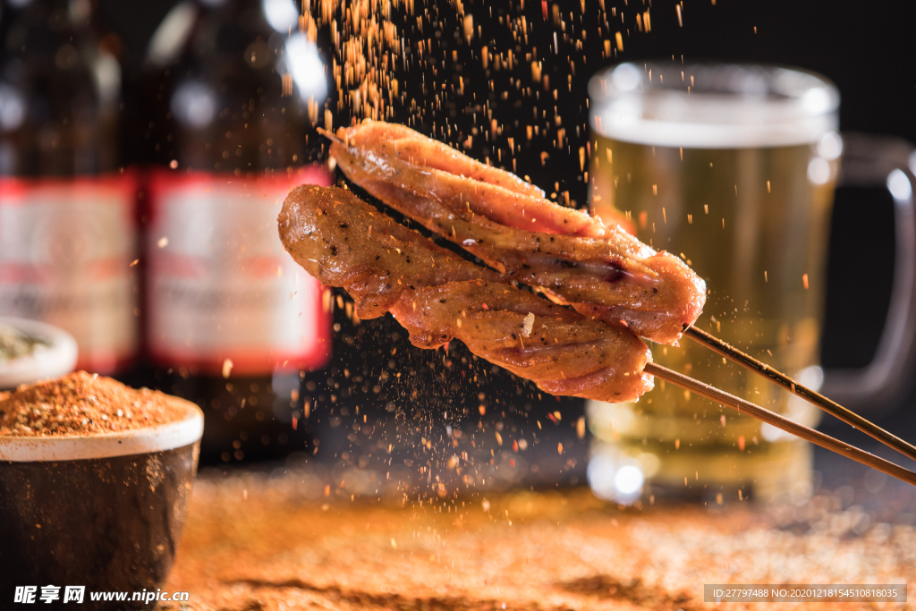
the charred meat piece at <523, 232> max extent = 101 millimeters
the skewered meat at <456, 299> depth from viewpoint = 383 millimeters
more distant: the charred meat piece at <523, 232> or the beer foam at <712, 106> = The beer foam
